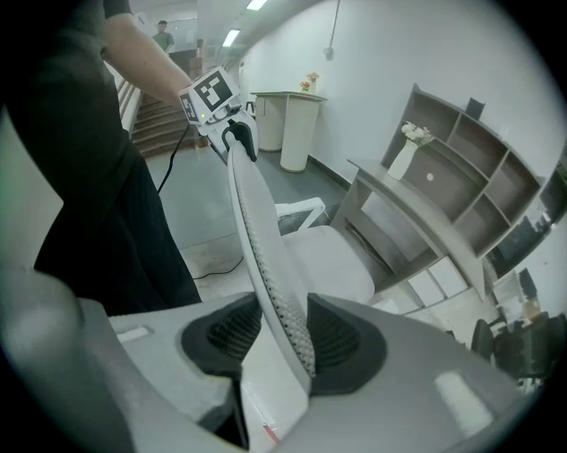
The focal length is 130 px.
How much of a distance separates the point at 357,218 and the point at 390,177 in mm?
439

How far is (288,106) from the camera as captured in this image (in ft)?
3.242

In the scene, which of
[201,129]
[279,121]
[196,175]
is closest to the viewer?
[201,129]

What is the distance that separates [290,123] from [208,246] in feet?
4.114

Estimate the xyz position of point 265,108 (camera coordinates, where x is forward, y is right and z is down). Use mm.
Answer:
(1343, -223, -1451)

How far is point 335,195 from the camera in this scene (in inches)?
47.84

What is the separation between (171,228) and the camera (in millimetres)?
790

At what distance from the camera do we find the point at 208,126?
0.197m

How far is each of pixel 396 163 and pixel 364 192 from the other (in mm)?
331

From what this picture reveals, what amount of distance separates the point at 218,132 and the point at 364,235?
1077 millimetres

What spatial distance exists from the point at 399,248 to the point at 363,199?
1.646 feet

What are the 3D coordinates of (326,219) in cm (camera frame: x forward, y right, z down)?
(116.1, 38.0, -6.0)

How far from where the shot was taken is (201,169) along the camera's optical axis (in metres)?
1.309

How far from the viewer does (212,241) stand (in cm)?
78.1

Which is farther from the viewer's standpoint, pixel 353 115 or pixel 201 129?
pixel 353 115

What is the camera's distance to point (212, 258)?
908 millimetres

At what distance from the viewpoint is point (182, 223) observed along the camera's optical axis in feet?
2.725

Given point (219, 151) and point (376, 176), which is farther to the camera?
point (376, 176)

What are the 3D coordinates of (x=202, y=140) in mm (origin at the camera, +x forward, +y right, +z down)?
(1664, -1224, -1312)

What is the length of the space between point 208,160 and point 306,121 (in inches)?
48.43

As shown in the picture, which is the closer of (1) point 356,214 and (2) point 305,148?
(1) point 356,214

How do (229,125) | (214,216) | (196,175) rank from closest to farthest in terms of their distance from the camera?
(229,125)
(214,216)
(196,175)

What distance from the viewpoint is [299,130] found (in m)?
1.097
